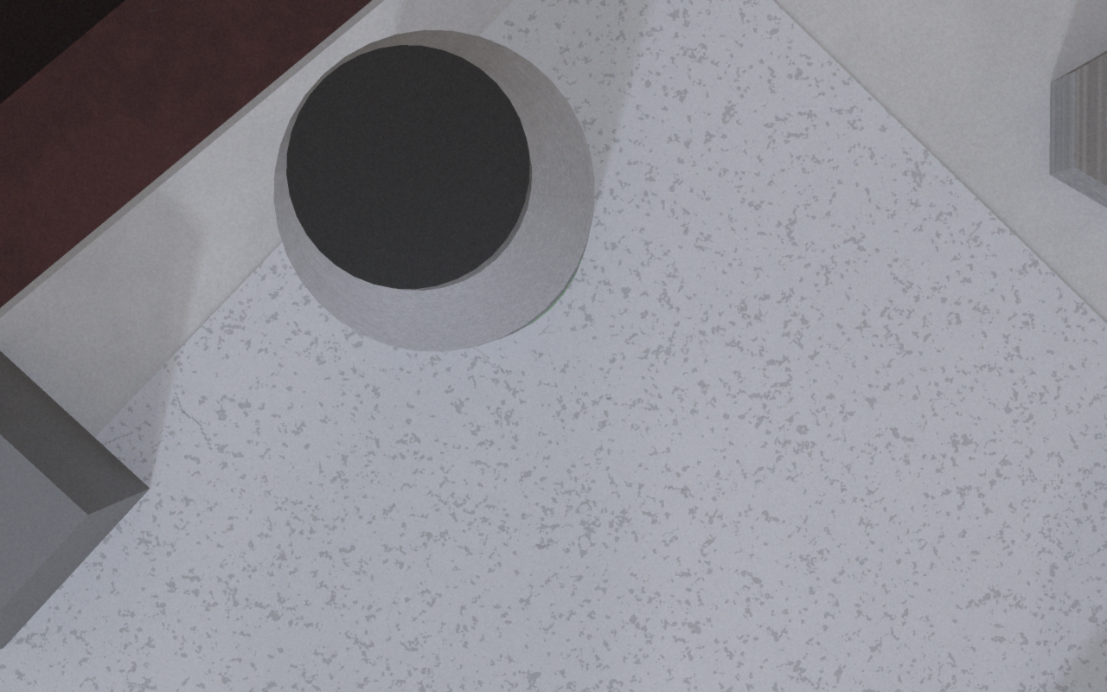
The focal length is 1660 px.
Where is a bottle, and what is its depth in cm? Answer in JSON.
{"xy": [434, 191], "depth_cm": 20.4}
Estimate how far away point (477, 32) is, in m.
0.34
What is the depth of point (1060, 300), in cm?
33.7
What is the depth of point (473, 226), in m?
0.20
